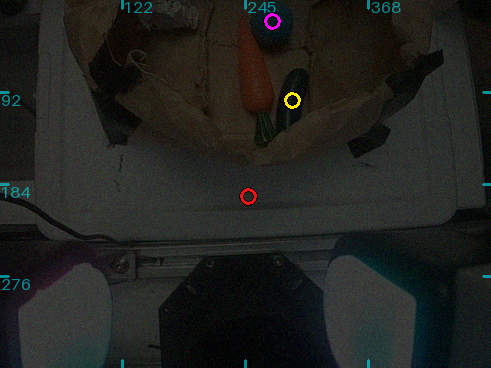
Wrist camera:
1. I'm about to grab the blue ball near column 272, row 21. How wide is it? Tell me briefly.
3.9 centimeters, roughly.
